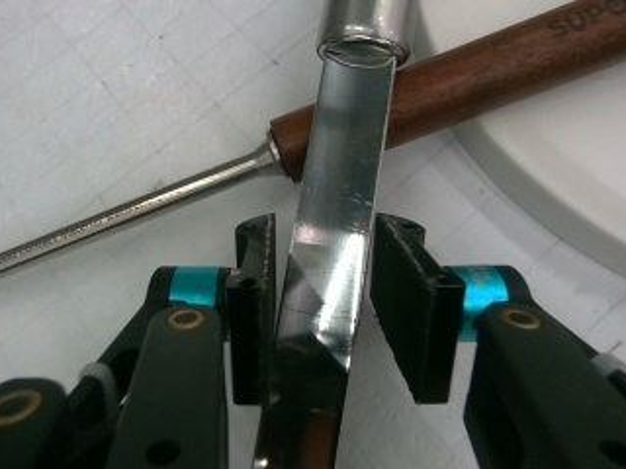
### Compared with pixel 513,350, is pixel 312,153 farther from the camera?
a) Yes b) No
a

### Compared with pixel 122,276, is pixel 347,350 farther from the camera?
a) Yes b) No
b

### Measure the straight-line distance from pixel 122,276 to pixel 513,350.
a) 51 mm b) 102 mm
b

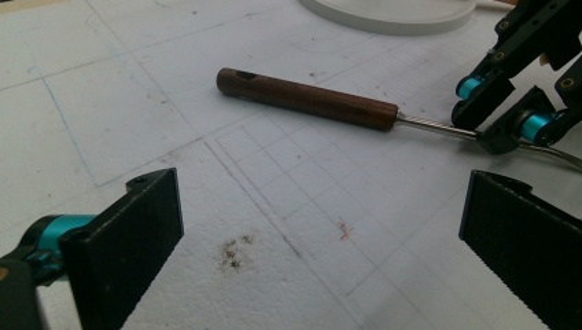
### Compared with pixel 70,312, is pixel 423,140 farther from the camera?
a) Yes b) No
a

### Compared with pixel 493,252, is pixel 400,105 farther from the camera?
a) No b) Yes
b

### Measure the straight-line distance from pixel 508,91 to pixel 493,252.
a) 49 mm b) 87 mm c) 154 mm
c

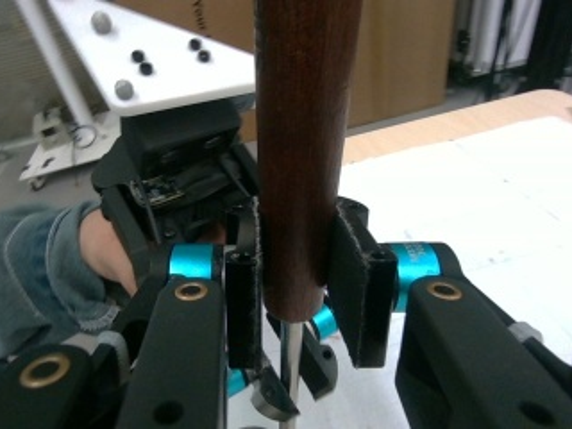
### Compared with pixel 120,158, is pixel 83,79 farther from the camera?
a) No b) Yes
b

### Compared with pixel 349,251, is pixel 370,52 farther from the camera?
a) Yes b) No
a

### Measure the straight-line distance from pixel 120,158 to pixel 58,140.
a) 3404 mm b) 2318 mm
b

